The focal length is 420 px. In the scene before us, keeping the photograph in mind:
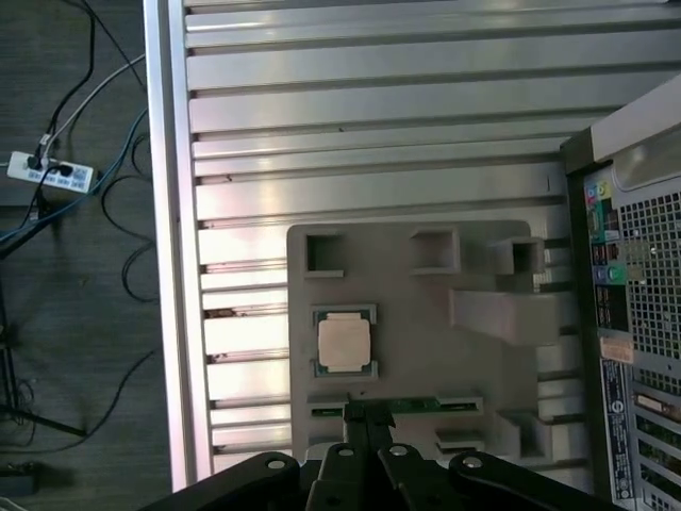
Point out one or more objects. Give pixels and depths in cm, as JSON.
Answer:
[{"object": "cpu", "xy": [344, 343], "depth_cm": 35.3}, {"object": "slatted tabletop", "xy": [372, 106], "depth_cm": 38.4}, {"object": "thin green strip", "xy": [410, 405], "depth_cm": 35.6}, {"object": "grey fixture", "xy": [426, 319], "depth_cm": 37.0}, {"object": "floor", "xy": [75, 319], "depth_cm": 117.6}]

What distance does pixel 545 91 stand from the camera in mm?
387

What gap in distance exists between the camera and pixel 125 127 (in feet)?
3.938

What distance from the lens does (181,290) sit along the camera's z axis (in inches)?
14.90

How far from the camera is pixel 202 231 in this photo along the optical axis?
0.375m

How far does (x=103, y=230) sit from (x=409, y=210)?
1086 mm

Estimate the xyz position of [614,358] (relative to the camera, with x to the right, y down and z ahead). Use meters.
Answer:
(0.227, 0.079, 0.343)

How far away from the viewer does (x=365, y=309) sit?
358mm

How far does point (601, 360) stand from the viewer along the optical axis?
1.183ft

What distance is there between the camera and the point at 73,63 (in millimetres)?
1208

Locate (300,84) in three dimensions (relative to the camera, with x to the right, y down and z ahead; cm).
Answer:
(-3.5, -16.2, 38.5)

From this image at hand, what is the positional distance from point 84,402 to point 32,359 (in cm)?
19.1

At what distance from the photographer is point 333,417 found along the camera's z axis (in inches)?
14.17

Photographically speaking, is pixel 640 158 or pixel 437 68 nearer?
pixel 640 158

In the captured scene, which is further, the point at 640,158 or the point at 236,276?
the point at 236,276

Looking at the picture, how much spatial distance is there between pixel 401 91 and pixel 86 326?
1.153m

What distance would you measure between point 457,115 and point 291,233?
0.187 metres

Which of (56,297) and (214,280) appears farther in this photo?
(56,297)
